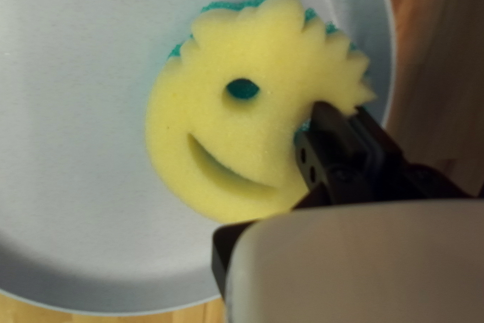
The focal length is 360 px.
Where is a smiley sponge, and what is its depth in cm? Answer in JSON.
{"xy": [263, 61], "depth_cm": 14.0}
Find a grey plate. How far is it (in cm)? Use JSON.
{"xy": [18, 41], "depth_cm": 16.8}
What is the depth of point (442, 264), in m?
0.066
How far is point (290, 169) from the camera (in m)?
0.157
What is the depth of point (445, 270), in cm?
6.5
